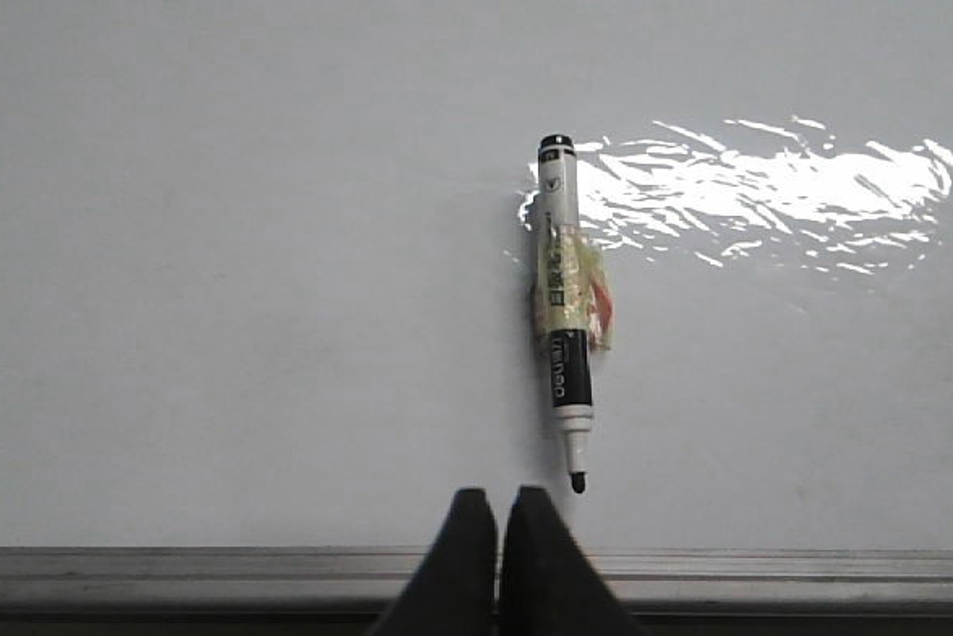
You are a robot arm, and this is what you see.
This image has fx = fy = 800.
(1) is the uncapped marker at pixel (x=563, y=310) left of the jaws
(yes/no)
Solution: no
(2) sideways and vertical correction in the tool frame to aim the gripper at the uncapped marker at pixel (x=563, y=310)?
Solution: Go 26 millimeters to the right and 27 millimeters down.
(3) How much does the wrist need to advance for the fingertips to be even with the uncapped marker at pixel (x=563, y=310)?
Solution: 175 millimeters along the approach axis.
